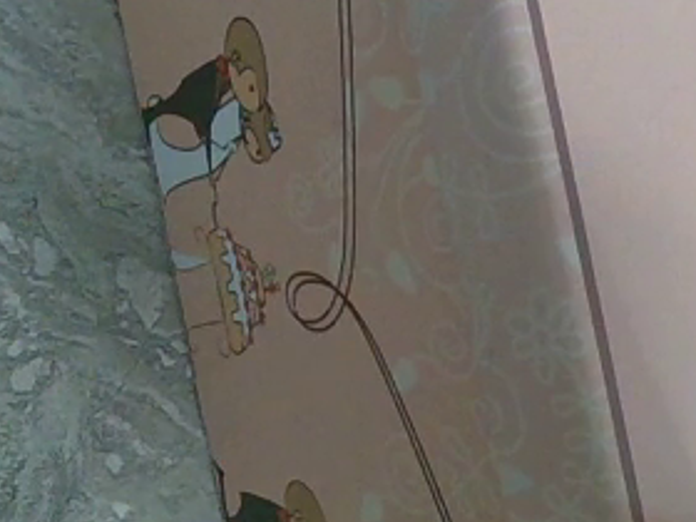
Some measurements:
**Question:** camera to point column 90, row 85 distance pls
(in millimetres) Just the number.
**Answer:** 152

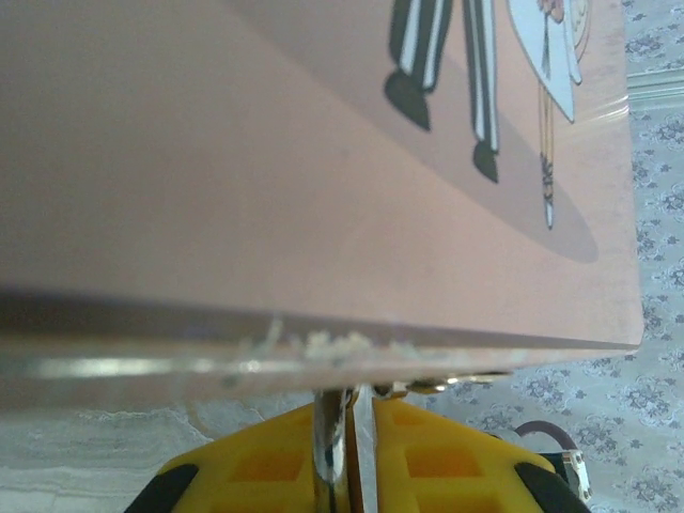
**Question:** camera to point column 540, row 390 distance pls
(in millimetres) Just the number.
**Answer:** 613

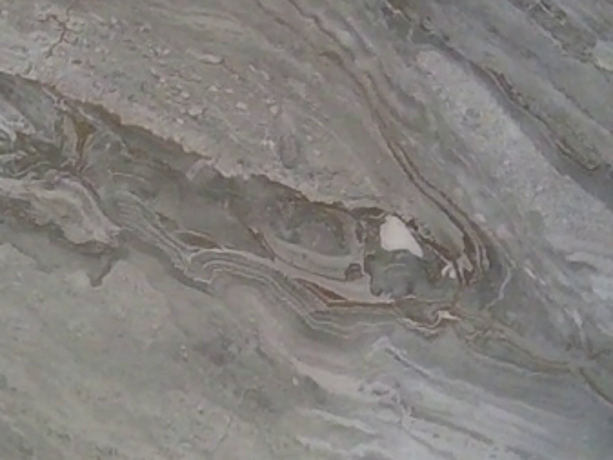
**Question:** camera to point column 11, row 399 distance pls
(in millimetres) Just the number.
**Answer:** 179

